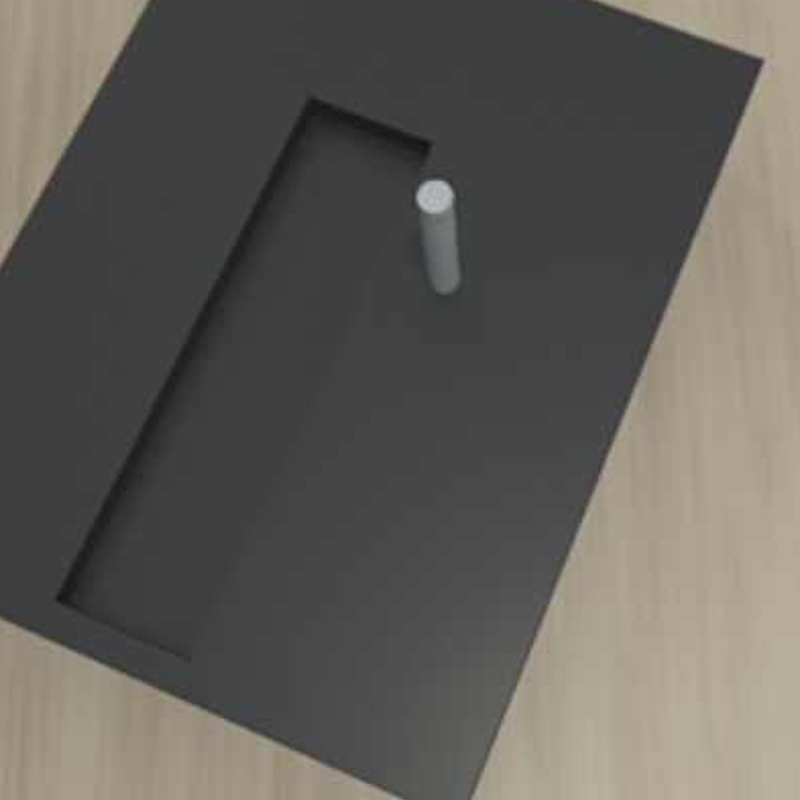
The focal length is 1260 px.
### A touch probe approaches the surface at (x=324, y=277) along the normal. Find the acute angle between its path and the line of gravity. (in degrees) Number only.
0

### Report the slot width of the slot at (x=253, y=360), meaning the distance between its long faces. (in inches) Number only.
1

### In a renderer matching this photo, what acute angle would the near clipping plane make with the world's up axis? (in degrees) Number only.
74

